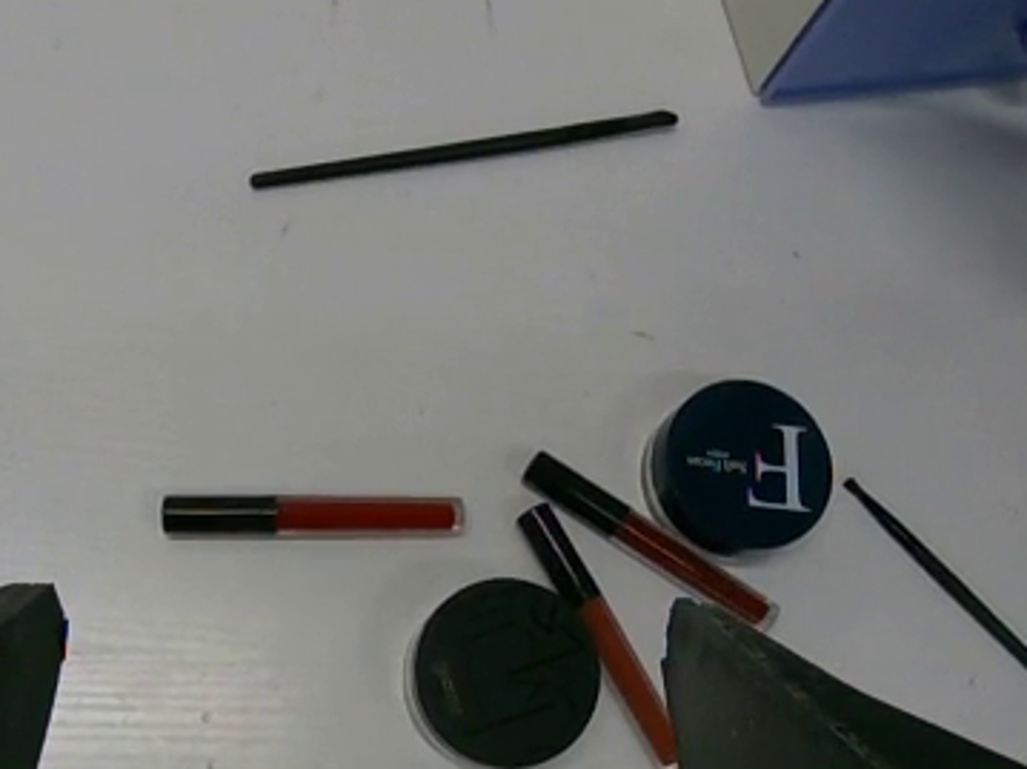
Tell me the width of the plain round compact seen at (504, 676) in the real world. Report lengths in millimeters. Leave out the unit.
63
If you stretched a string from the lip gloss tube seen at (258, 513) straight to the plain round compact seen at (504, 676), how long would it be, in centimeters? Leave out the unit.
10.0
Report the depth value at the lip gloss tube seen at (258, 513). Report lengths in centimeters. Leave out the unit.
38.7
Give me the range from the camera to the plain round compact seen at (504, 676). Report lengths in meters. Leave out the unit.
0.364
